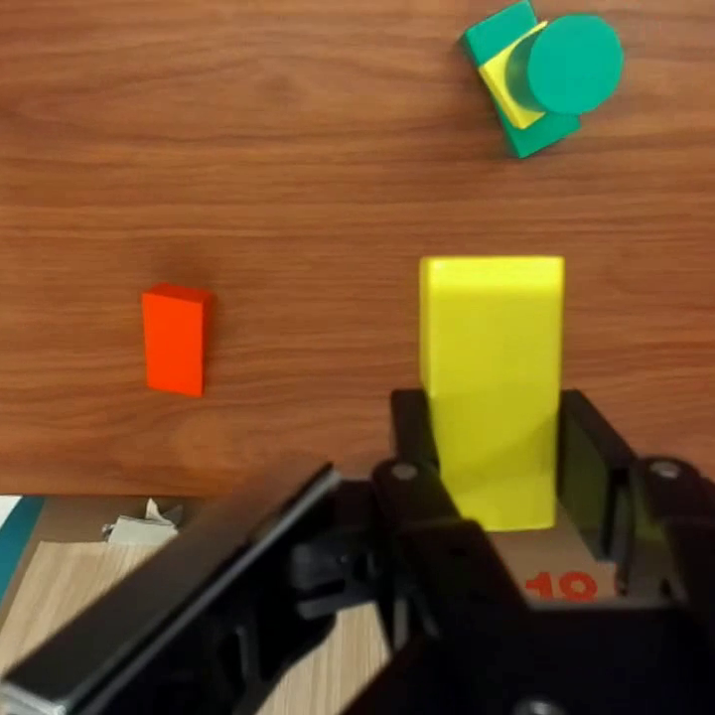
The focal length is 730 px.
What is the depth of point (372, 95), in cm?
34.3
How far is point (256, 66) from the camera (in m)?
0.34
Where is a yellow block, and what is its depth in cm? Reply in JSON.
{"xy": [493, 388], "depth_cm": 16.1}
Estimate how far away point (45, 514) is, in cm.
43.4
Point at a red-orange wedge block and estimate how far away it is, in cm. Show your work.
Position in the image: (175, 340)
Edge pixels: (143, 336), (207, 343)
Span in the image = √((207 - 143)² + (343 - 336)²) = 64 px
Real span ≈ 3.3 cm
Distance = focal length × real span / span in the image = 730 × 3.3 / 64 = 37.6 cm
